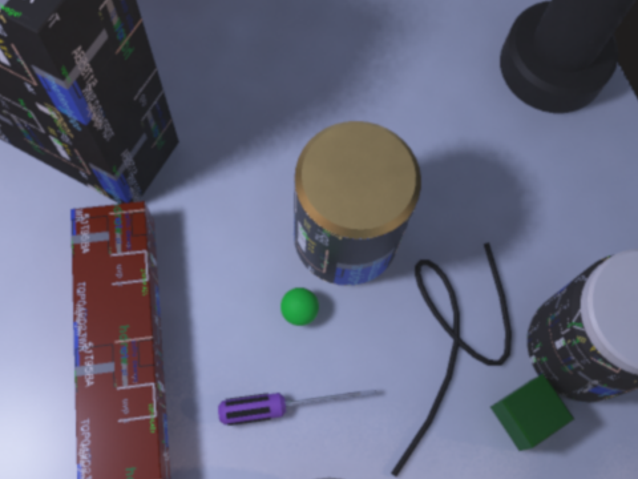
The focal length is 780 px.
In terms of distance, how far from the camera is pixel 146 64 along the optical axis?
45.8 centimetres

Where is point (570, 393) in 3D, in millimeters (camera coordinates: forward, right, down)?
(502, 162, 98)

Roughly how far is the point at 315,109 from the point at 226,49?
3.33 inches

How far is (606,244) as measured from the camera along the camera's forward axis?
0.559m

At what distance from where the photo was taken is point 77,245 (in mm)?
503

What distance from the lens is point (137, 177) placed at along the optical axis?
532 millimetres

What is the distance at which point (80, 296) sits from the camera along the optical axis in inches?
19.41

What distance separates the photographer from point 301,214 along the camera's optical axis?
463 mm

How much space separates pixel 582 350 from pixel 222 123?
29.9 centimetres

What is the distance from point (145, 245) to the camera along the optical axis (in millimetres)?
505

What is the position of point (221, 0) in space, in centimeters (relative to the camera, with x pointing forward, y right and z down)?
(61.2, -7.7, -18.8)

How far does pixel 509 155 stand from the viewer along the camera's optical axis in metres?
0.579

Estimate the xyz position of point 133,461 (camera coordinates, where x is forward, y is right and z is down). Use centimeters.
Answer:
(46.3, -10.8, 12.9)

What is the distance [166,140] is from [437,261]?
208 millimetres

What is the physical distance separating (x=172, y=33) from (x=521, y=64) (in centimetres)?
26.5

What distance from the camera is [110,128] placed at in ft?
1.500
